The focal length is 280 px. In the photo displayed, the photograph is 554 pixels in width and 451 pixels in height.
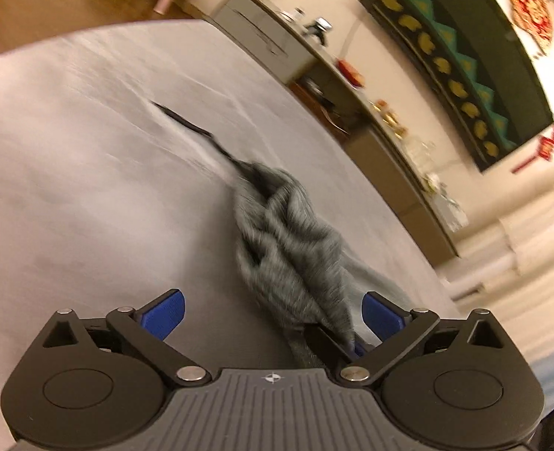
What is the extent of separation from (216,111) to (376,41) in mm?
1701

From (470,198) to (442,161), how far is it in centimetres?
44.0

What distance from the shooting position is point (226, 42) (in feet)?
1.432

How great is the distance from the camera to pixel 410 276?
50.4cm

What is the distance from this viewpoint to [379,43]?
4.673ft

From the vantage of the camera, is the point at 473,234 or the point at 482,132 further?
the point at 473,234

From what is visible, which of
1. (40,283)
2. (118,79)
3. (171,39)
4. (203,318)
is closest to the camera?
(40,283)

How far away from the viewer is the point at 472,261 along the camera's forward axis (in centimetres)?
179.8

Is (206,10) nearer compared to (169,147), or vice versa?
(169,147)

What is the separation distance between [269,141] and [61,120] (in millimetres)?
250

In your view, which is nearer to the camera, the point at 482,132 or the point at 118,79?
the point at 118,79

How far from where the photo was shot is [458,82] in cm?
133.3

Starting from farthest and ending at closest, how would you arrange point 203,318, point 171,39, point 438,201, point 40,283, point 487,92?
1. point 438,201
2. point 487,92
3. point 171,39
4. point 203,318
5. point 40,283

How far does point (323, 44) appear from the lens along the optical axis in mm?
1389

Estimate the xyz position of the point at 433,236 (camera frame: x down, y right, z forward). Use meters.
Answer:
(0.073, 1.111, 1.754)

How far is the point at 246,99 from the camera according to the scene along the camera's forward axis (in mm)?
363

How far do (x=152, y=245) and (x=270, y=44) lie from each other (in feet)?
5.010

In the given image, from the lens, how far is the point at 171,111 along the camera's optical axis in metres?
0.241

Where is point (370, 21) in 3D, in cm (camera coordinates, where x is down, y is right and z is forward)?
(-129.8, 59.9, 134.6)

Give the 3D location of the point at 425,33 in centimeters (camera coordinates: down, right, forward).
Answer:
(-117.3, 90.5, 121.0)

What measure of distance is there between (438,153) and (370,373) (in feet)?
7.035

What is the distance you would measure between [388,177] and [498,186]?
113.7cm

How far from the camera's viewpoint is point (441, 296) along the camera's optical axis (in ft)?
2.084
